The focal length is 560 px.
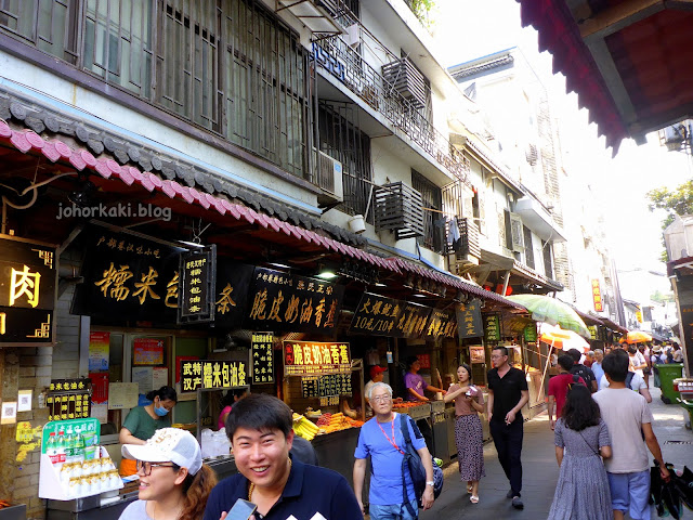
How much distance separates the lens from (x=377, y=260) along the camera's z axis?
8.59 meters

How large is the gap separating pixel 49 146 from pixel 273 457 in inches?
122

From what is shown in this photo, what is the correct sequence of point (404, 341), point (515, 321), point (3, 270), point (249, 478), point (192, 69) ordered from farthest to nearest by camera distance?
point (515, 321) > point (404, 341) > point (192, 69) > point (3, 270) > point (249, 478)

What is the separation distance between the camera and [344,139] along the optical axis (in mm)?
13141

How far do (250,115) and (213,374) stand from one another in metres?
4.24

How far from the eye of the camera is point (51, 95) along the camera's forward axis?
5992 mm

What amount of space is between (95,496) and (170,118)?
4.59m

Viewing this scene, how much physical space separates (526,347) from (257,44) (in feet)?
63.6

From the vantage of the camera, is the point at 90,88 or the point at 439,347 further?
the point at 439,347

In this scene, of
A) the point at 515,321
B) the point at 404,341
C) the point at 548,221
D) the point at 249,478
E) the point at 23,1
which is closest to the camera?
the point at 249,478

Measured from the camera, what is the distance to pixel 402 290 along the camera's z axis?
458 inches

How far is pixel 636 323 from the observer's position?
6675 cm

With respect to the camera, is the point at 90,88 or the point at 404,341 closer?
the point at 90,88

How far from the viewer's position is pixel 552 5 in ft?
12.0

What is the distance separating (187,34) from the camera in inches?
312

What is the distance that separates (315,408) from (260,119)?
580 cm

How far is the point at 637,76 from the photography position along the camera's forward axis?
4.50 m

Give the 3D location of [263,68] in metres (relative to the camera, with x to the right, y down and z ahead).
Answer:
(-1.39, -3.20, 9.36)

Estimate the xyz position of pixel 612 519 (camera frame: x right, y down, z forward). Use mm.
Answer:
(2612, 2548, 5492)

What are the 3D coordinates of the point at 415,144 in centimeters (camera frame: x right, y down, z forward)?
(187, -314, 1521)

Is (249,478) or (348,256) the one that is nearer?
(249,478)

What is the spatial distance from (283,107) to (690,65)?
6.68 m

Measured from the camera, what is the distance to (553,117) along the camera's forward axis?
1470 inches
